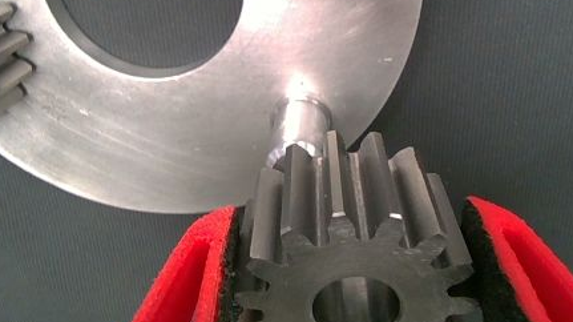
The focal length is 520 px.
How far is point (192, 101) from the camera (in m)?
0.137
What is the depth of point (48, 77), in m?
0.135
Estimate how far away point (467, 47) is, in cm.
13.6
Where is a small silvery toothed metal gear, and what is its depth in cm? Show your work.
Position in the image: (354, 246)
Opposite edges: (245, 256), (469, 263)
Apparent size = √((469 − 245)² + (263 − 256)²) = 224 px
True size ≈ 3.6 cm
Depth = focal length × true size / apparent size = 520 × 3.6 / 224 = 8.4 cm
